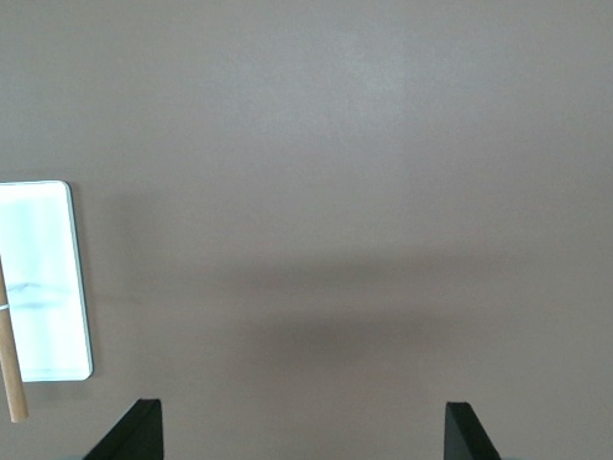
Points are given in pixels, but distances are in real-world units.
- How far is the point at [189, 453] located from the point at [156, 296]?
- approx 21.9 cm
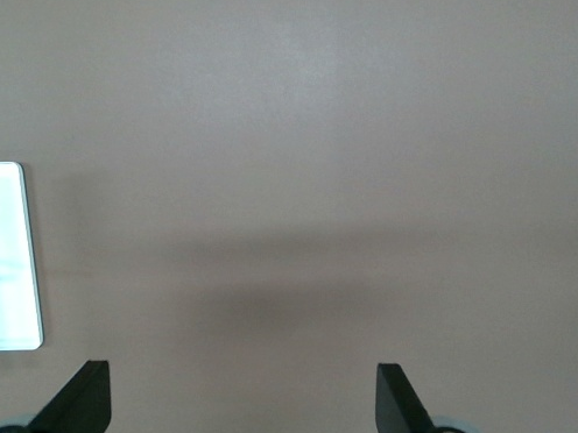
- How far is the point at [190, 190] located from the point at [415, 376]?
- approx 39.4 cm
